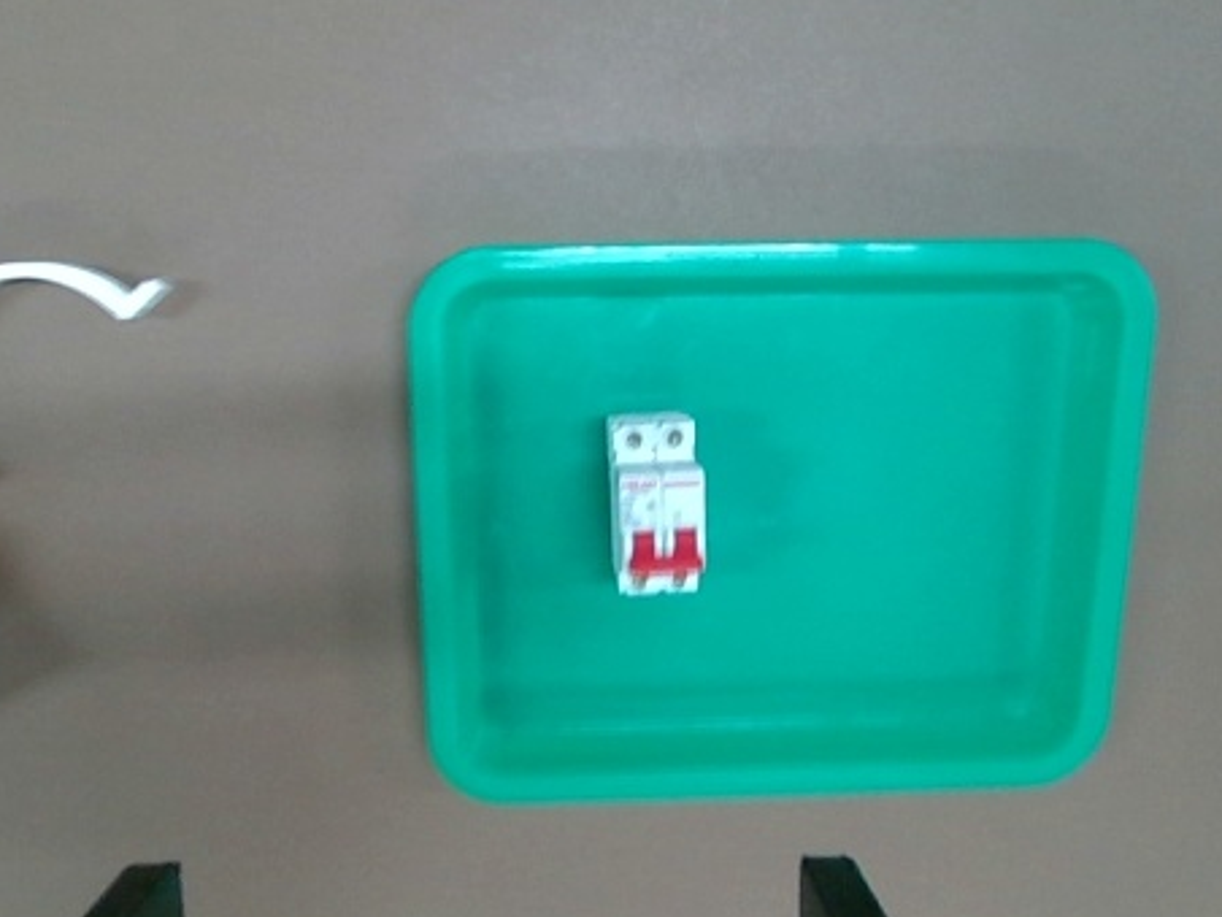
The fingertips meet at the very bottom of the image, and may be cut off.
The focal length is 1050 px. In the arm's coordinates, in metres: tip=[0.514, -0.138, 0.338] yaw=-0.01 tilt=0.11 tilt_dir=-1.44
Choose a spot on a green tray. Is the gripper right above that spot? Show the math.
Green tray: pixel (917, 412)
Where the gripper would land: (519, 466)
Error right in the image ≈ 0.188 m
Error up in the image ≈ 0.024 m
Image right, in the arm's axes = (cos(yaw), sin(yaw)) = (cos(-0.01), sin(-0.01)) = (1.000, -0.010)
Image up, in the arm's axes = (-sin(yaw), cos(yaw)) = (0.010, 1.000)
Move = error right × image right + error up × image up = 0.188 × (1.000, -0.010) + 0.024 × (0.010, 1.000) = (0.188, 0.022) m
Goal = tip + move = (0.514, -0.138) + (0.188, 0.022) = (0.702, -0.116) m
Distance to move = √(0.188² + 0.022²) = 0.189 m
Lined up (within 0.02 m)? 0.189 ≥ 0.02, so no
